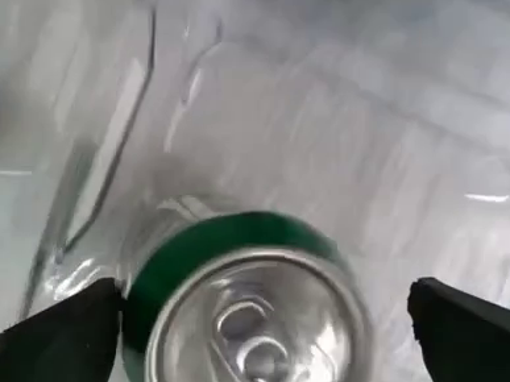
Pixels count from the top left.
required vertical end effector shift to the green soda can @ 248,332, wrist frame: 1.1 cm down
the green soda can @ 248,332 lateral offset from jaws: 0.5 cm left
